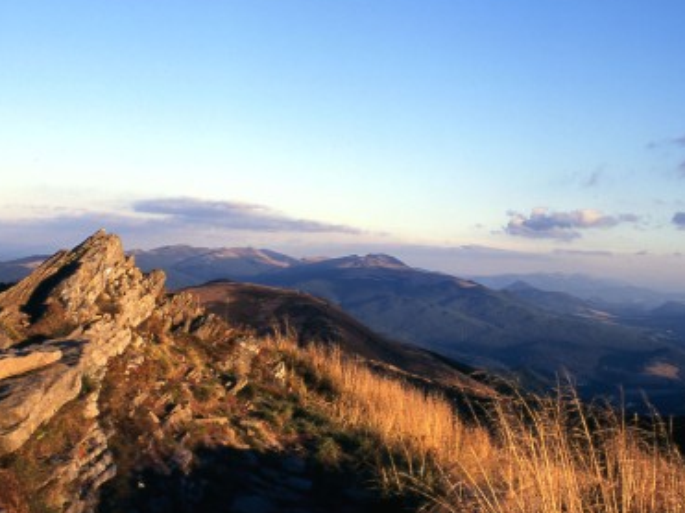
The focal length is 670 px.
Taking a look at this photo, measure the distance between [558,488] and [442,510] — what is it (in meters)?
1.99

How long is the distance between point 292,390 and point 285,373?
0.54 meters

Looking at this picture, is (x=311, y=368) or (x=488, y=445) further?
(x=311, y=368)

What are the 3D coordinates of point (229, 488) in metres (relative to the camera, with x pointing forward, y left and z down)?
(8.62, 1.49, 3.08)

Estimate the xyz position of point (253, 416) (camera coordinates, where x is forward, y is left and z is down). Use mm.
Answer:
(11021, 1485, 2699)

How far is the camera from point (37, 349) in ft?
28.7

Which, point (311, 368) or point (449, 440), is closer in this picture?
point (449, 440)

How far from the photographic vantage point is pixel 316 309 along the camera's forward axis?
42892mm

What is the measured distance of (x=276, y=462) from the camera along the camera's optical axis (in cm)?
988

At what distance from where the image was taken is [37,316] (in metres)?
10.2

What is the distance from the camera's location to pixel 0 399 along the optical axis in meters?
7.44

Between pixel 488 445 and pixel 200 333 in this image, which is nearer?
pixel 488 445

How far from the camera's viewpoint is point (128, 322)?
37.0 ft

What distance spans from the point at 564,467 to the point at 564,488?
0.24 metres

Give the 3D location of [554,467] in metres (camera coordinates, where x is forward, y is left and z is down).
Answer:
(5.60, -1.82, 1.82)

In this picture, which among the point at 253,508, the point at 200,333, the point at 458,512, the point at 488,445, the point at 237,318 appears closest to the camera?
the point at 458,512

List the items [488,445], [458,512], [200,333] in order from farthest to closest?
[200,333] → [488,445] → [458,512]

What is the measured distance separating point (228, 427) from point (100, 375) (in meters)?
2.06

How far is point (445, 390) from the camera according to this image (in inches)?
933

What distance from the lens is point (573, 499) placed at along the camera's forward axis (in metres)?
4.73

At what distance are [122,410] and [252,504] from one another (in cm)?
226

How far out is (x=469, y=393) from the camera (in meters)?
24.4

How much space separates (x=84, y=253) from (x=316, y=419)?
16.7 ft
